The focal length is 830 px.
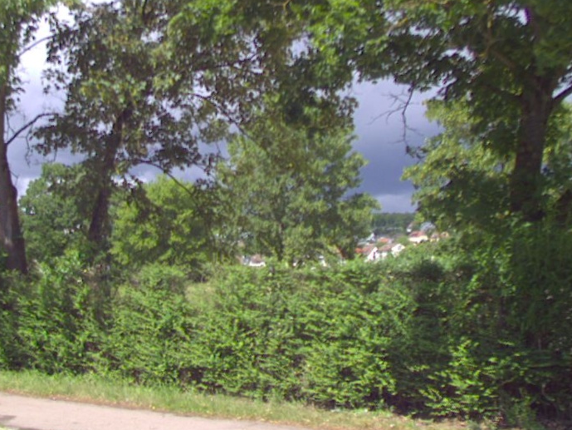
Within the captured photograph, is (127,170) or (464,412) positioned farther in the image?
(127,170)

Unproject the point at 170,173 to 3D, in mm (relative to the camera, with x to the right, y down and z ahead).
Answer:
(-2282, -786, 16160)

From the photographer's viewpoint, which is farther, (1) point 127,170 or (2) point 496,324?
(1) point 127,170

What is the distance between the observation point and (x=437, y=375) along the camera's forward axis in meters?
9.56

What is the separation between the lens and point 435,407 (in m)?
9.74

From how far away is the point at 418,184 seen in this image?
40.6 metres

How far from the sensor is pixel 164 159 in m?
15.5

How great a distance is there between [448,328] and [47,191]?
940cm

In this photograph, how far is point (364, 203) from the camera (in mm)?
56890

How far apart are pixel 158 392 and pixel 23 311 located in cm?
368

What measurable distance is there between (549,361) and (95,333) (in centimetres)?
673

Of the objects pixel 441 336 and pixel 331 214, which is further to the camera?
pixel 331 214

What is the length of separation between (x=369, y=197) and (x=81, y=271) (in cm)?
4457

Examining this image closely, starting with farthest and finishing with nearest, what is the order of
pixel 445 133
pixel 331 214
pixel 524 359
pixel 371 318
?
pixel 331 214, pixel 445 133, pixel 371 318, pixel 524 359

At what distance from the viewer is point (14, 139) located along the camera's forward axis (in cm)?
1539

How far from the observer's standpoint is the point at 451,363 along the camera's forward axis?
9.67 meters

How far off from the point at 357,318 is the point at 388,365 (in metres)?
0.65

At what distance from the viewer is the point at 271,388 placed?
10998mm

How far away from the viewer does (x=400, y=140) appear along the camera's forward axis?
1314cm

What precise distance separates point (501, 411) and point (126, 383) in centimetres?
536

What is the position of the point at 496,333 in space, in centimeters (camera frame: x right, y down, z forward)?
(225, 127, 952)

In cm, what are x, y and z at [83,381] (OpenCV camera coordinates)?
(-314, 251, 1244)

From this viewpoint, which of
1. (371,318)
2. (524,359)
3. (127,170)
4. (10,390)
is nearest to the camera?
(524,359)
